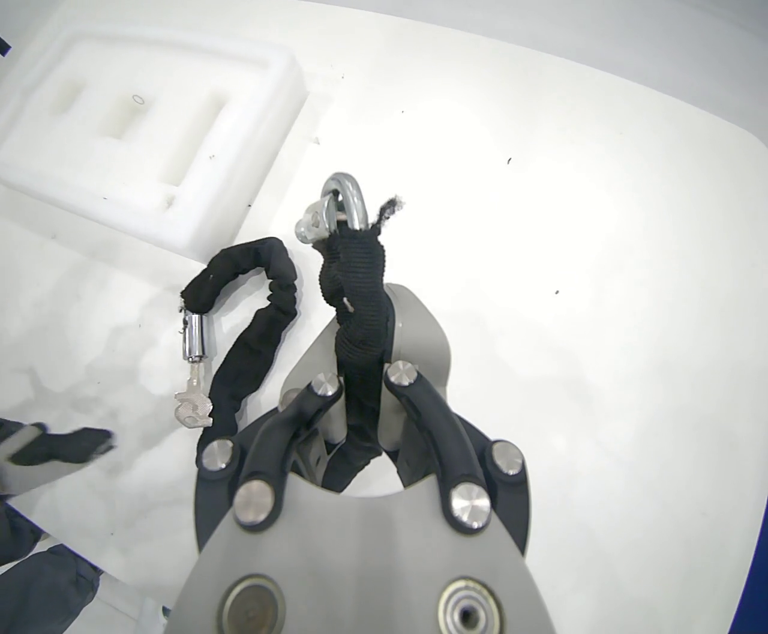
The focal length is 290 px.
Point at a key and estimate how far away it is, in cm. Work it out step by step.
Position in the image: (193, 410)
Opposite edges: (193, 361), (193, 428)
Apparent size = 428 - 361 = 67 px
True size ~ 5.3 cm
Depth = focal length * true size / apparent size = 290 * 5.3 / 67 = 22.9 cm
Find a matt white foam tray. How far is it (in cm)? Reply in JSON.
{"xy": [156, 135], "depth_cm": 24.4}
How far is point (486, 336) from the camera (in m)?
0.231
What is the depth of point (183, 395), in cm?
22.1
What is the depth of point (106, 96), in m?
0.258
